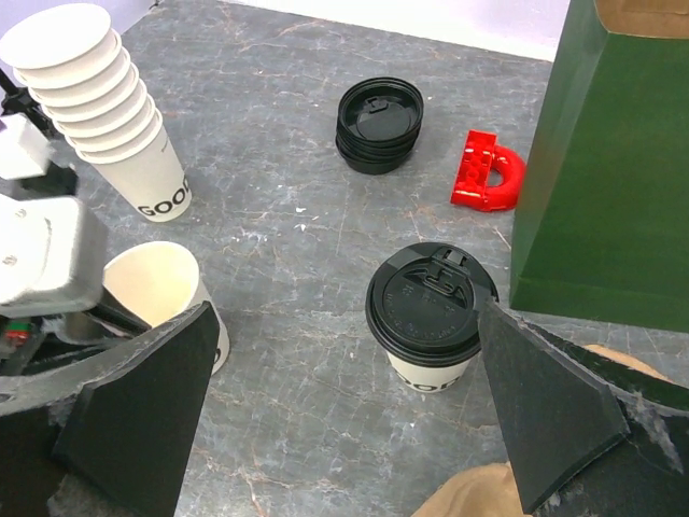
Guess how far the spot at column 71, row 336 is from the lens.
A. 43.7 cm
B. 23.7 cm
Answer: B.
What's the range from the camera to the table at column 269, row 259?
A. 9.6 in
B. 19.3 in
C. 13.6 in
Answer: B.
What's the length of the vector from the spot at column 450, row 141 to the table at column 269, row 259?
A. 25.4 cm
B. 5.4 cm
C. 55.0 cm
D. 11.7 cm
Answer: A.
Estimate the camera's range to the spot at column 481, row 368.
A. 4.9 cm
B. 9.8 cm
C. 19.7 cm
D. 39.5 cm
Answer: D.
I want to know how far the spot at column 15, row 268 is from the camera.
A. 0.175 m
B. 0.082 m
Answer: A.
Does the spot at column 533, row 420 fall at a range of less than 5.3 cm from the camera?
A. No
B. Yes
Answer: A.
